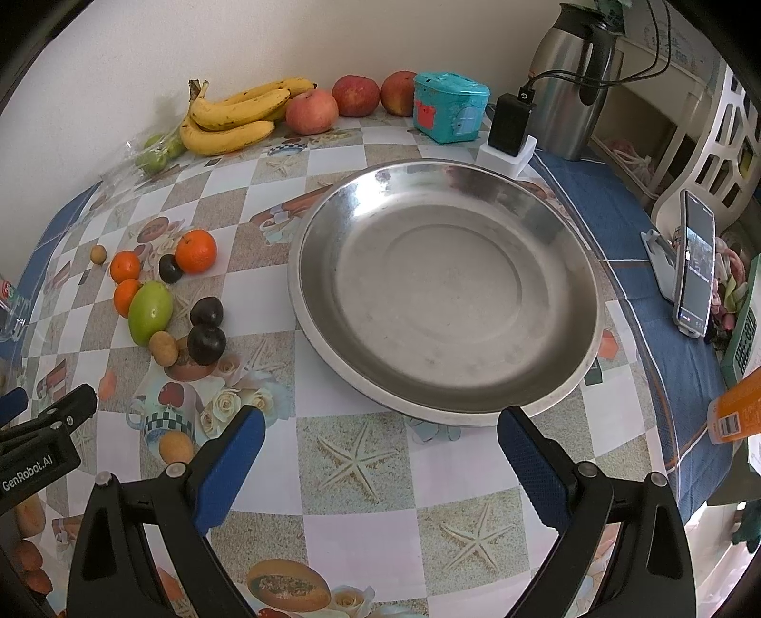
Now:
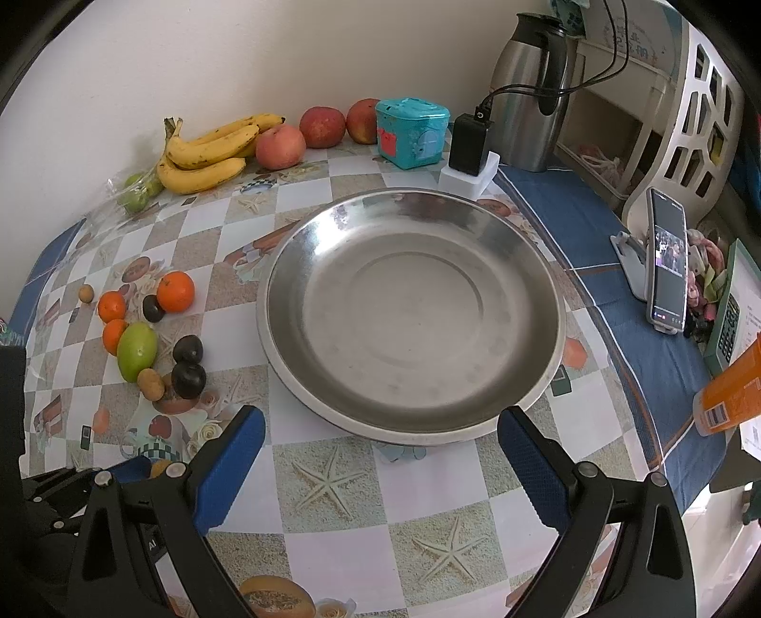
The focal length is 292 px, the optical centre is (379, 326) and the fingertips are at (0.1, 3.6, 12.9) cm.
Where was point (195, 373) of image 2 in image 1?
[214, 337]
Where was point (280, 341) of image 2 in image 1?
[312, 304]
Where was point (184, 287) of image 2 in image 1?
[206, 246]
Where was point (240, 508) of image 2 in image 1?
[257, 485]
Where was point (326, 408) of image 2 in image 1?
[359, 378]
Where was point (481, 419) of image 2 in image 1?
[521, 402]
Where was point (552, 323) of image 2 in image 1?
[591, 312]
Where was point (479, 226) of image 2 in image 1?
[521, 206]
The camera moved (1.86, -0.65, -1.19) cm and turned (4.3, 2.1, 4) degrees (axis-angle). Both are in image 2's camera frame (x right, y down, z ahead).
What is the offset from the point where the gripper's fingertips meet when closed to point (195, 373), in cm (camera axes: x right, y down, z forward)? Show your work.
Same point in image 1: (214, 337)
Lens distortion: too large to triangulate
Depth by eye ≈ 18.1 cm
Right of the camera ≈ -13.4 cm
Down from the camera ≈ 3.4 cm
From the fingertips = (right, down, depth) - fingertips = (-13.4, 3.4, 18.1) - (0.1, 3.6, 12.9) = (-13.5, -0.2, 5.2) cm
Between the fingers? no
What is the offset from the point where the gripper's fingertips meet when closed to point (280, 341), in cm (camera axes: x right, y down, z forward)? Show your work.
Same point in image 1: (312, 304)
Lens distortion: too large to triangulate
Depth by eye ≈ 18.8 cm
Right of the camera ≈ -6.6 cm
Down from the camera ≈ 1.0 cm
From the fingertips = (right, down, depth) - fingertips = (-6.6, 1.0, 18.8) - (0.1, 3.6, 12.9) = (-6.7, -2.6, 5.9) cm
Between the fingers? no
